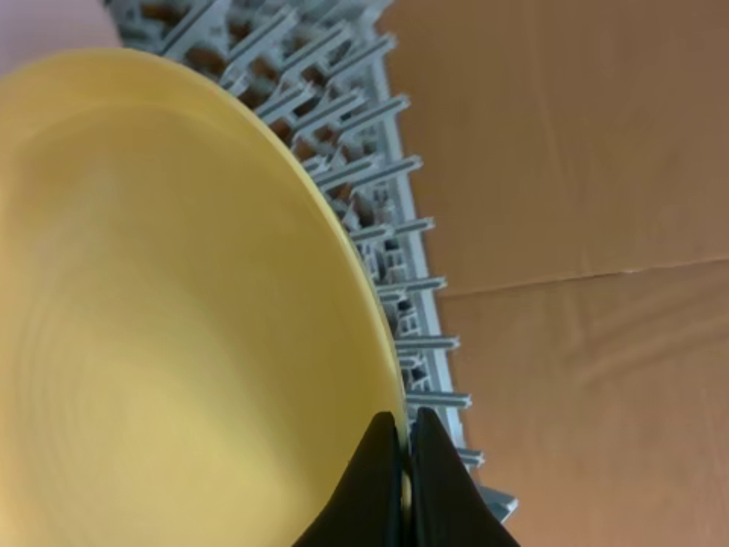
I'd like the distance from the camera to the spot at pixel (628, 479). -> roughly 437 mm
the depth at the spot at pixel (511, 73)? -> roughly 446 mm
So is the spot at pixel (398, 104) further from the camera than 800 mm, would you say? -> nope
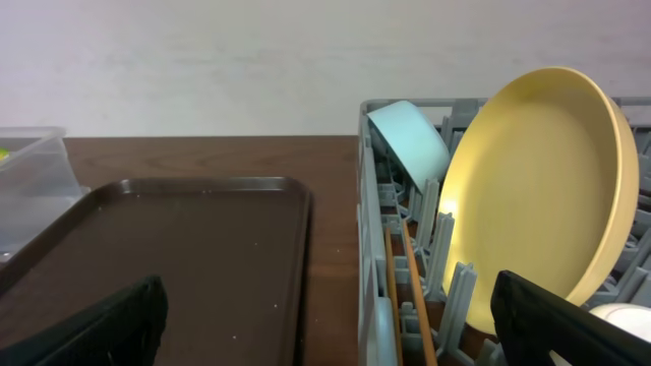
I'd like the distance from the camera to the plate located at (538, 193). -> roughly 230 mm
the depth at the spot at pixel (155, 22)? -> roughly 524 mm
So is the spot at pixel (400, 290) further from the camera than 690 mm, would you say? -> nope
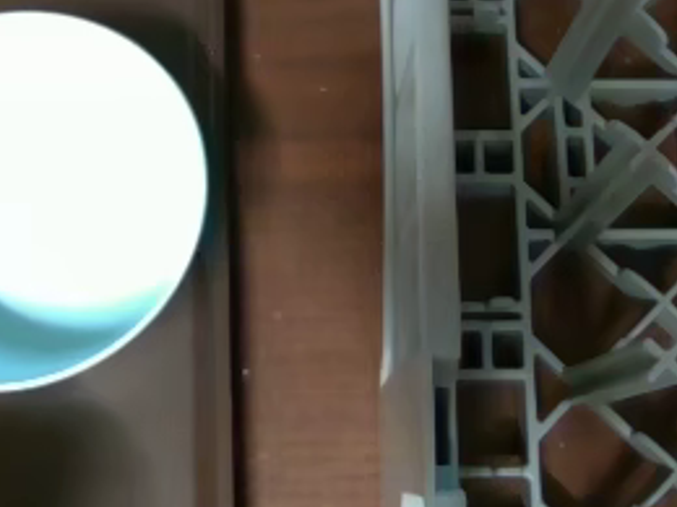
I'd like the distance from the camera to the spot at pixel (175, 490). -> roughly 277 mm
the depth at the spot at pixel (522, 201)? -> roughly 283 mm
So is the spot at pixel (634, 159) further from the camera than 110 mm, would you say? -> yep
